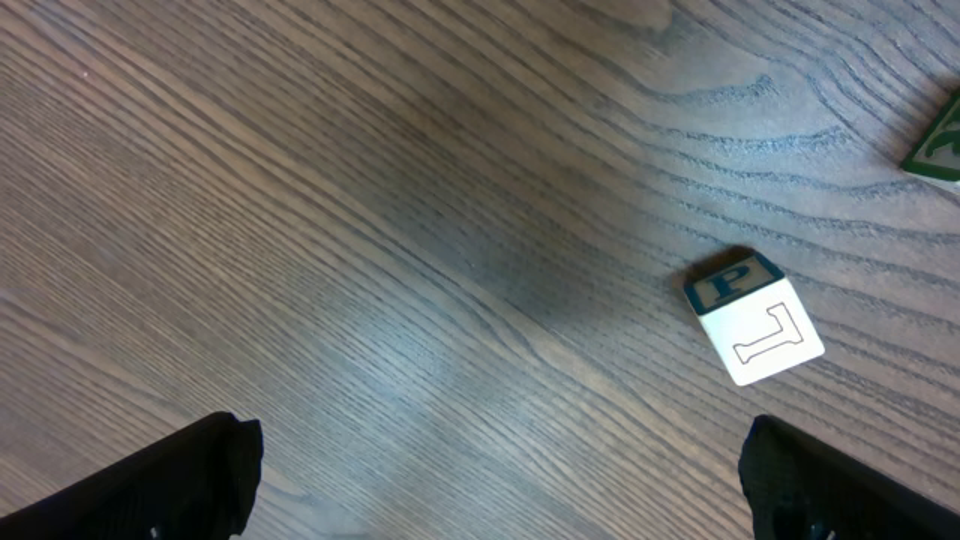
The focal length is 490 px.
What is the current distance between the fingertips and the teal-green cube near (932, 162)? Roughly is fine. -> 6 inches
Which way, and how far, should the hand shift sideways to be centered on the cream-white cube near (744, 302)? Roughly is fine. -> right: 3 inches
